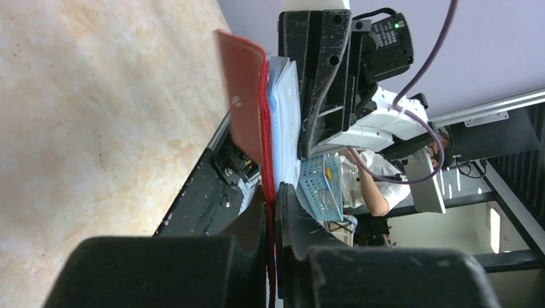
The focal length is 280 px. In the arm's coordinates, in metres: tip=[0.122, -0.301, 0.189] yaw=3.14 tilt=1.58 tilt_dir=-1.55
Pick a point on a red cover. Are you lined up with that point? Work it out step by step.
Red cover: pixel (245, 61)
Spot straight below the gripper: (61, 246)
Error right in the picture: about -0.056 m, ignoring height (the point only appears right of the landing spot because of the viewpoint)
Error up in the picture: about 0.036 m
Picture right, in the arm's axes = (cos(yaw), sin(yaw)) = (cos(3.14), sin(3.14)) = (-1.000, 0.002)
Picture up, in the arm's axes = (-sin(yaw), cos(yaw)) = (-0.002, -1.000)
Move = error right * picture right + error up * picture up = -0.056 * (-1.000, 0.002) + 0.036 * (-0.002, -1.000) = (0.056, -0.036) m
Goal = tip + move = (0.122, -0.301) + (0.056, -0.036) = (0.178, -0.337) m
Distance to move = sqrt(0.056^2 + (-0.036)^2) = 0.067 m
Lined up (within 0.02 m)? 0.067 >= 0.02, so no
